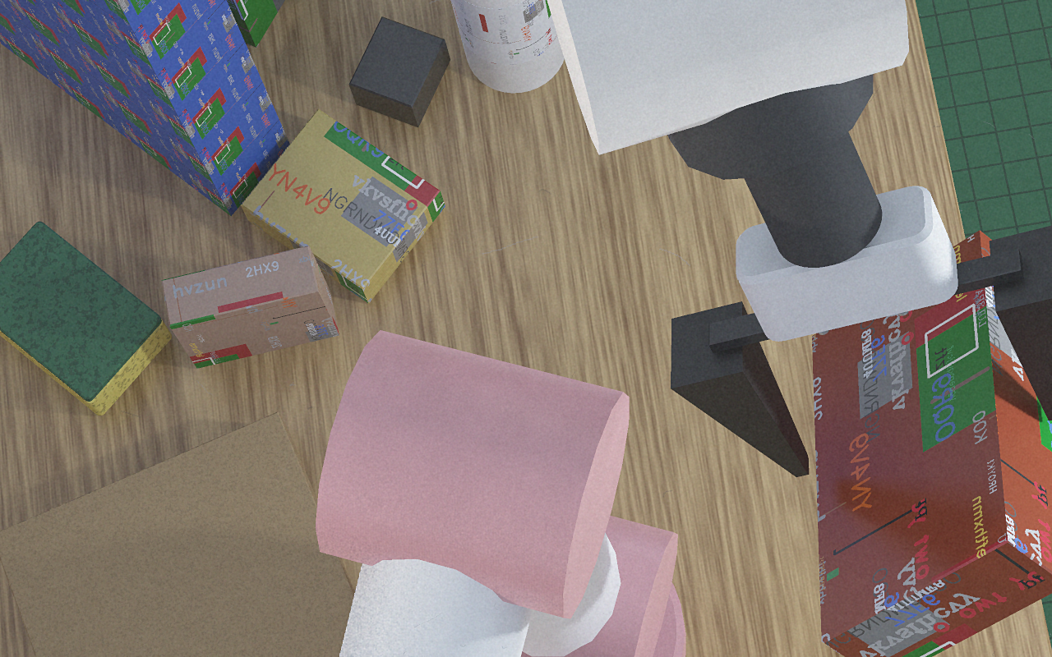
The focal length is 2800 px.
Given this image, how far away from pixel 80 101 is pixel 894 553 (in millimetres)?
674

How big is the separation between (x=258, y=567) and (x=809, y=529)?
0.993ft

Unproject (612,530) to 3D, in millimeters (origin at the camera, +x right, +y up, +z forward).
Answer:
(43, -101, 1394)

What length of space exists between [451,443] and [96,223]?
0.615 metres

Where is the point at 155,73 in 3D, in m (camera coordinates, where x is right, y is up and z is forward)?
(-0.190, 0.131, 1.438)

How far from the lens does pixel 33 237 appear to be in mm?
1601

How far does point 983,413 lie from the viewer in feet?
3.878

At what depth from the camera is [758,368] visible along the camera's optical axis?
1.192 meters

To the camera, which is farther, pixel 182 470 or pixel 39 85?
pixel 39 85

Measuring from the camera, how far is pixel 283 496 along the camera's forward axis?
1.541 metres

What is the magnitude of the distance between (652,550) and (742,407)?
21.3 cm

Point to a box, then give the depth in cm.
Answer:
(343, 204), 159.9 cm

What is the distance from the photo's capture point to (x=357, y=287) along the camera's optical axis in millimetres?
1586

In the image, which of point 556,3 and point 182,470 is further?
point 182,470

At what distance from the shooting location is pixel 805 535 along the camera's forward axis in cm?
153.9

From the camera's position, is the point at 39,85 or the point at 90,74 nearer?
the point at 90,74

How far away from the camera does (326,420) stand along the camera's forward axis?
5.202 ft

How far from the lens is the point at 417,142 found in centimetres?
163.6
